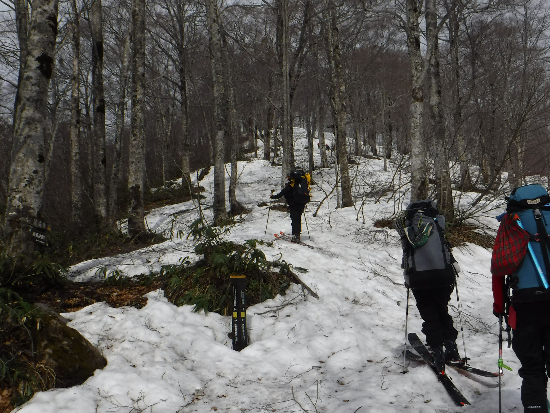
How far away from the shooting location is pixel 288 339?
4.83m

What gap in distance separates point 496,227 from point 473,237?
127 cm

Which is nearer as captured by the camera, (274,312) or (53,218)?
(274,312)

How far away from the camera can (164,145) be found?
23.4 metres

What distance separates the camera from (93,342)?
14.0 feet

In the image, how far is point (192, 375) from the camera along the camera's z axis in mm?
4067

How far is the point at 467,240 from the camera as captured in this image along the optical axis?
8.43 metres

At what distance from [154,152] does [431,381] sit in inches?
1020

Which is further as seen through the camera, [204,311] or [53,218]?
[53,218]

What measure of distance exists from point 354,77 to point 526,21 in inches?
331

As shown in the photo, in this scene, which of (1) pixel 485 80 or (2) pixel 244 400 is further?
(1) pixel 485 80

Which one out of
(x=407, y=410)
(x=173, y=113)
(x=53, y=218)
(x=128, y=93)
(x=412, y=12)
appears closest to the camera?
(x=407, y=410)

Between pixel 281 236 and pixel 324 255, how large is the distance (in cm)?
174

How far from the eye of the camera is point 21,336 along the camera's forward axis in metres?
3.70

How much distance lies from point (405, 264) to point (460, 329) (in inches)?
75.7

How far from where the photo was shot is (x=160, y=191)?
17.7 metres

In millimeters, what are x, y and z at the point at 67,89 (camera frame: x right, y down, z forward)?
(-8843, -4994, 15864)

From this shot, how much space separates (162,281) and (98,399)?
2452mm

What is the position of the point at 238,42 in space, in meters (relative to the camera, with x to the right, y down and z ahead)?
(-1.42, -6.40, 14.25)

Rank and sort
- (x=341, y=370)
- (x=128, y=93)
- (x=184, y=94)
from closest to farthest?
(x=341, y=370) → (x=128, y=93) → (x=184, y=94)

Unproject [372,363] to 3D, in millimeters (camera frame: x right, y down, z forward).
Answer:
(1128, 1812, 4192)

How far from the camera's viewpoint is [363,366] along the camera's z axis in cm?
416

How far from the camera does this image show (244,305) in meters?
4.93
